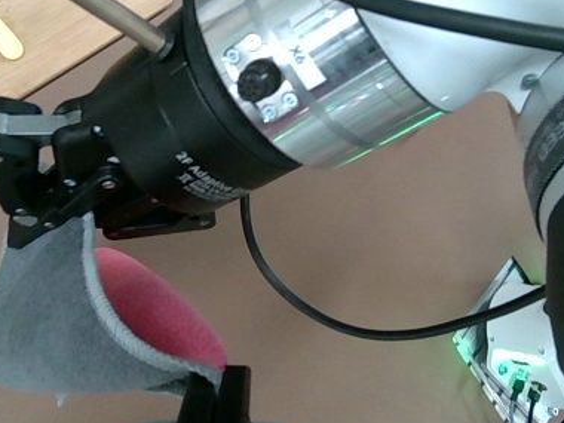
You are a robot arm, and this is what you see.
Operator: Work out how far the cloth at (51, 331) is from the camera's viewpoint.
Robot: 223mm
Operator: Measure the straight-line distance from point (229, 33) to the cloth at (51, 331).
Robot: 133mm
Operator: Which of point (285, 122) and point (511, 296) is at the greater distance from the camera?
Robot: point (511, 296)
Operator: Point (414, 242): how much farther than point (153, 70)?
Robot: 630mm
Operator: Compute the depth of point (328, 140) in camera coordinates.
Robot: 210mm
